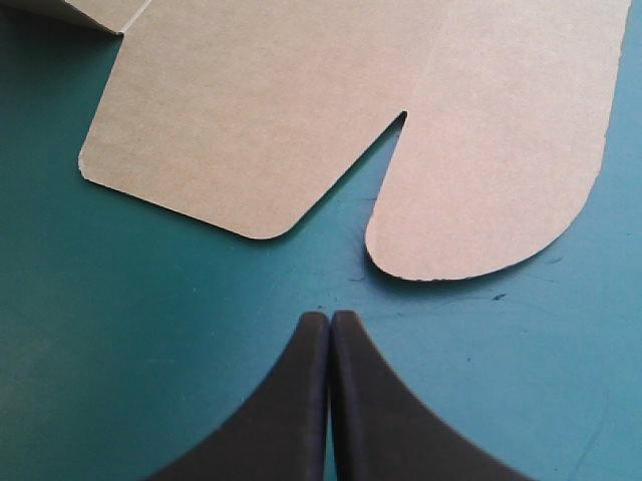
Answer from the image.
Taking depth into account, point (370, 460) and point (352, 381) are 2.3 cm apart.
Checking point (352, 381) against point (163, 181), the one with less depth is point (352, 381).
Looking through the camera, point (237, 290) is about 22.2 cm away.
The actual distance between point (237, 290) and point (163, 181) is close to 6.7 cm.
